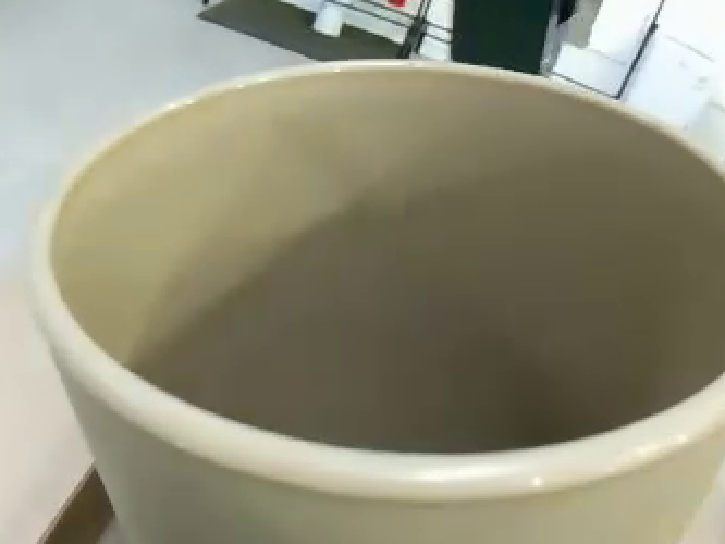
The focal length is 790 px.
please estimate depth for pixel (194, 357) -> ~4.8 inches
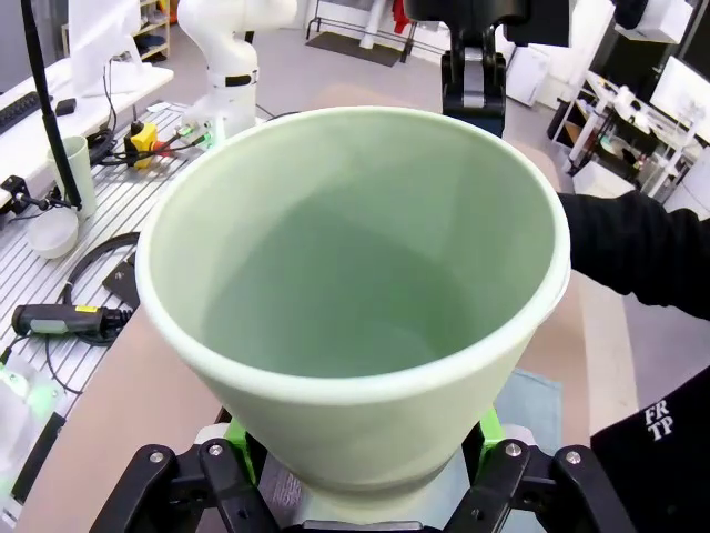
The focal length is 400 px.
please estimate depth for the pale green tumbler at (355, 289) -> ~5.6 inches
